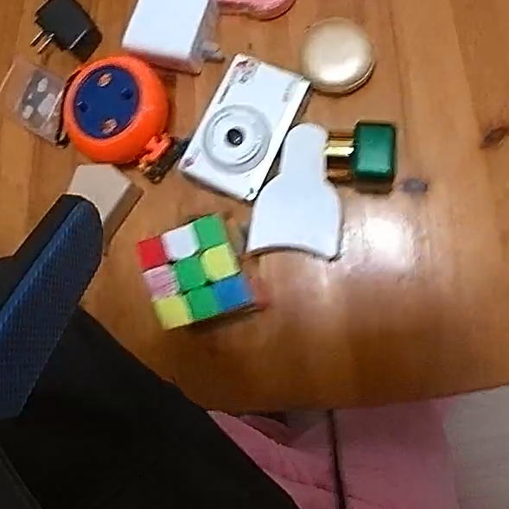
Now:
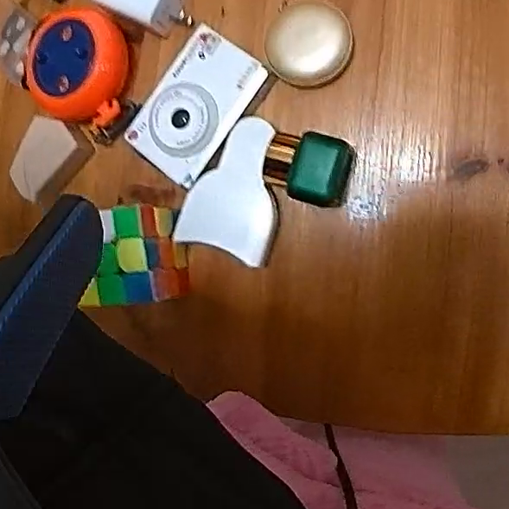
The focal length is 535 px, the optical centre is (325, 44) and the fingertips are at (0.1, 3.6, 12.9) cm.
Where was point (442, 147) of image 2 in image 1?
[468, 122]
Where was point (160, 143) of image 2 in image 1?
[217, 164]
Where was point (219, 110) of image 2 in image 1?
[270, 122]
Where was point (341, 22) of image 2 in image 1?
[361, 33]
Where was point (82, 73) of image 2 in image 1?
[129, 113]
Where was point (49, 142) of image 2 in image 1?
[100, 183]
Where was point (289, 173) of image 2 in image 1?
[350, 161]
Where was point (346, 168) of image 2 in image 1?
[396, 150]
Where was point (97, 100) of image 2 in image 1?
[145, 137]
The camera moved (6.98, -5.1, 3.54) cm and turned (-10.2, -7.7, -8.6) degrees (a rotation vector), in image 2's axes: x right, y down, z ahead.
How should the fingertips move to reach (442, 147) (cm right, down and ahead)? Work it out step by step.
Match in image 1: (468, 122)
Lens distortion: small
With the camera's turn undone = (468, 122) rotated by (10.2, 7.7, 8.6) degrees = (539, 54)
Shift in x = 539 - 442 = 97 px
Pixels from centre = 539 - 325 = 214 px
Depth = (focal length * move right - pixels from centre * move ahead) / shift = (535 * 6.98 - 214 * 3.54) / 97 = (3734.3 - 757.56) / 97 = 2976.74 / 97 = 30.7 cm
Right of the camera ~ 6.9 cm
Down from the camera ~ 6.1 cm
Offset = (right, down, depth) - fingertips = (6.9, 6.1, 30.7) - (0.1, 3.6, 12.9) = (6.8, 2.5, 17.8) cm
Would closing now pinch that exact spot? no
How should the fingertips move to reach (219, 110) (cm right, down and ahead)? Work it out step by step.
Match in image 1: (270, 122)
Lens distortion: small
With the camera's turn undone = (270, 122) rotated by (10.2, 7.7, 8.6) degrees = (338, 23)
Shift in x = 338 - 219 = 119 px
Pixels from centre = 338 - 325 = 13 px
Depth = (focal length * move right - pixels from centre * move ahead) / shift = (535 * 6.98 - 13 * 3.54) / 119 = (3734.3 - 46.02) / 119 = 3688.28 / 119 = 31.0 cm
Right of the camera ~ -6.3 cm
Down from the camera ~ 3.9 cm
Offset = (right, down, depth) - fingertips = (-6.3, 3.9, 31.0) - (0.1, 3.6, 12.9) = (-6.4, 0.3, 18.1) cm
Would closing now pinch that exact spot? no
